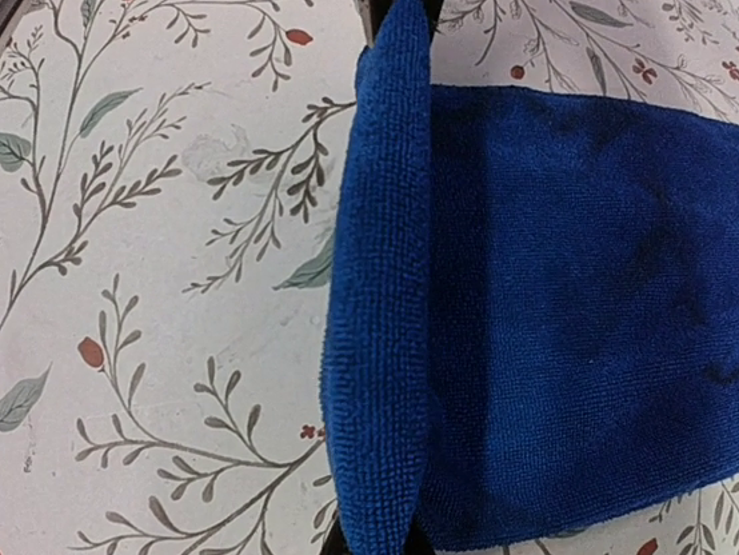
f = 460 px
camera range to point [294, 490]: 11.1 cm
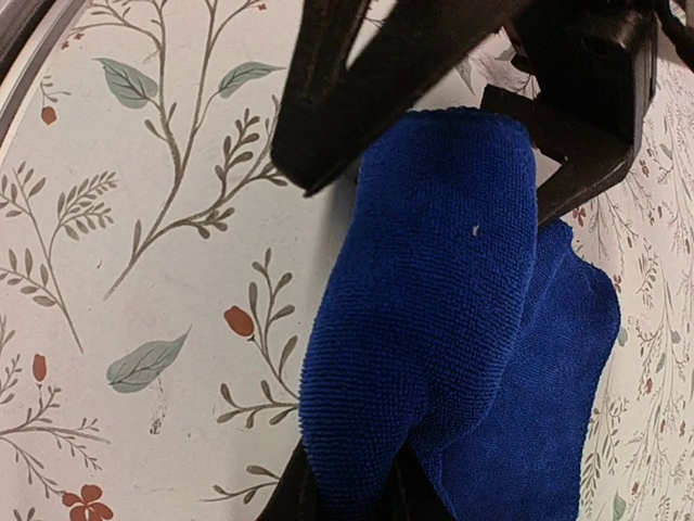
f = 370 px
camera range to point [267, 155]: 12.3 cm
